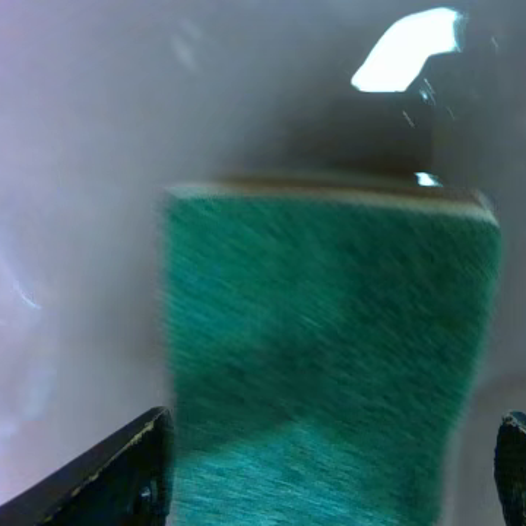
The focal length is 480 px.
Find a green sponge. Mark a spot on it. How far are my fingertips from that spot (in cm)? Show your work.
Where the fingertips would meet: at (332, 435), depth ≈ 9.5 cm
Green sponge: at (329, 282), depth ≈ 7.7 cm
Forward = object depth - fingertip depth = 7.7 - 9.5 = -1.8 cm
Right of the fingertips ≈ 0.0 cm
Down from the fingertips ≈ -3.1 cm
Straight-line distance = √(forward² + right² + down²) = √((-1.8)² + 0.0² + (-3.1)²) = 3.6 cm
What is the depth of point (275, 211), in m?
0.075
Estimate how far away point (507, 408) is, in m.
0.110
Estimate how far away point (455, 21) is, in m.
0.093
